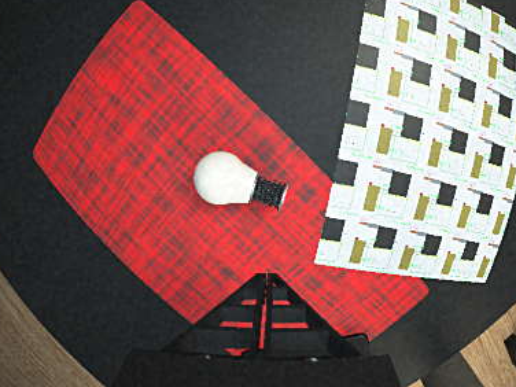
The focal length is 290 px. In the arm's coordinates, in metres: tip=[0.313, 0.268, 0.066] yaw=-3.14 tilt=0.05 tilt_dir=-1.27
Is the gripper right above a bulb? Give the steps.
Bulb: at (235, 181)
Where the gripper would land: (274, 217)
Error right in the picture: about -0.028 m
Error up in the picture: about 0.039 m
Picture right, in the arm's axes = (cos(yaw), sin(yaw)) = (cos(-3.14), sin(-3.14)) = (-1.000, -0.002)
Picture up, in the arm's axes = (-sin(yaw), cos(yaw)) = (0.002, -1.000)
Move = error right * picture right + error up * picture up = -0.028 * (-1.000, -0.002) + 0.039 * (0.002, -1.000) = (0.028, -0.039) m
New position = tip + move = (0.313, 0.268) + (0.028, -0.039) = (0.341, 0.229) m
Length of the move = sqrt(0.028^2 + (-0.039)^2) = 0.048 m
Lined up (within 0.02 m)? 0.048 >= 0.02, so no
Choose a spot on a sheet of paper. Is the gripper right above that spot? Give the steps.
Sheet of paper: at (428, 135)
Where the gripper would land: (274, 217)
Error right in the picture: about 0.141 m
Error up in the picture: about 0.079 m
Picture right, in the arm's axes = (cos(yaw), sin(yaw)) = (cos(-3.14), sin(-3.14)) = (-1.000, -0.002)
Picture up, in the arm's axes = (-sin(yaw), cos(yaw)) = (0.002, -1.000)
Move = error right * picture right + error up * picture up = 0.141 * (-1.000, -0.002) + 0.079 * (0.002, -1.000) = (-0.141, -0.079) m
New position = tip + move = (0.313, 0.268) + (-0.141, -0.079) = (0.172, 0.189) m
Length of the move = sqrt((-0.141)^2 + (-0.079)^2) = 0.162 m
Lined up (within 0.02 m)? 0.162 >= 0.02, so no
